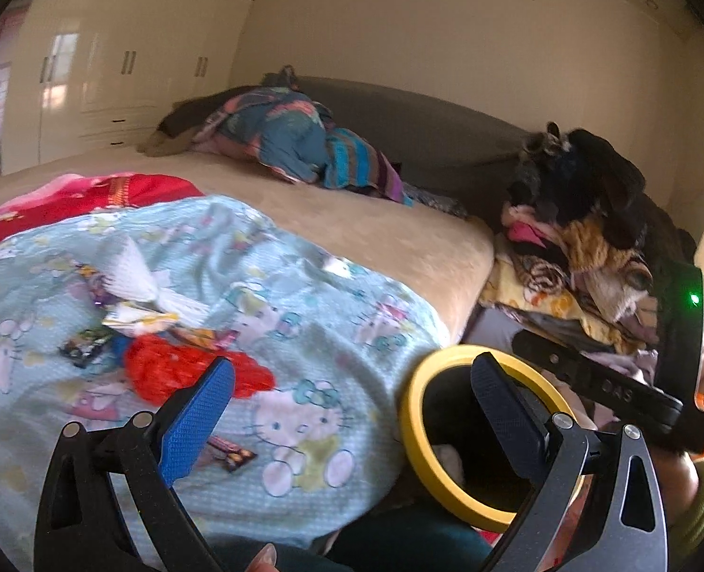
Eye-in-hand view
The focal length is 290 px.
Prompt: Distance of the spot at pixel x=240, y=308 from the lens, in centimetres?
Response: Roughly 35.9 cm

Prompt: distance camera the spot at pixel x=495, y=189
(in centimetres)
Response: Roughly 137.1 cm

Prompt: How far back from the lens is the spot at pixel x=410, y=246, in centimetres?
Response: Roughly 78.4 cm

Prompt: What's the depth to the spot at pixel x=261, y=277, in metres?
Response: Roughly 0.416 m

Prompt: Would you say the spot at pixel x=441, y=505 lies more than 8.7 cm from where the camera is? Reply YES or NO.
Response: YES

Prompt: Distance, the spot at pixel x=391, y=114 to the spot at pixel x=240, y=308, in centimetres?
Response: Roughly 165.6 cm

